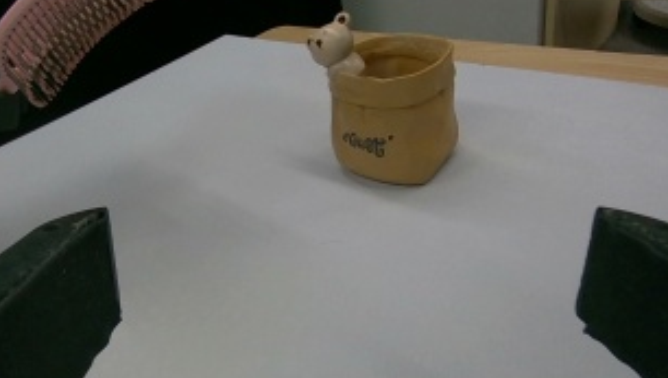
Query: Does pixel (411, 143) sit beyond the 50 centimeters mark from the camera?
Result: nope
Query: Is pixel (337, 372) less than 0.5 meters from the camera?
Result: yep
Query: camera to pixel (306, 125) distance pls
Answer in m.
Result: It's 0.410 meters away.
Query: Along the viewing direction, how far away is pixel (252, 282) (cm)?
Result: Around 26.9 centimeters.
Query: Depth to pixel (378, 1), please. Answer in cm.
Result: Roughly 166.9 centimeters.
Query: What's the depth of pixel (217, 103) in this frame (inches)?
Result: Depth: 19.2 inches.
